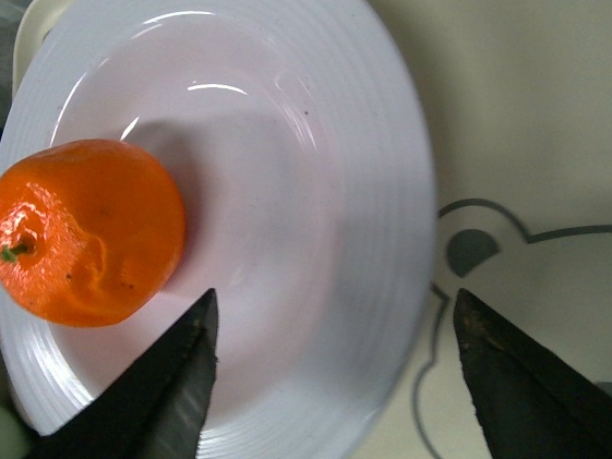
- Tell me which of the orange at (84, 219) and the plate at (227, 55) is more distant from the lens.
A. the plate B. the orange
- A
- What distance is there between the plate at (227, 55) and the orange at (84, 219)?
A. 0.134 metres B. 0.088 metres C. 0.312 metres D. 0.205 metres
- B
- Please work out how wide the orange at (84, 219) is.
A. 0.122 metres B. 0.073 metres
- B
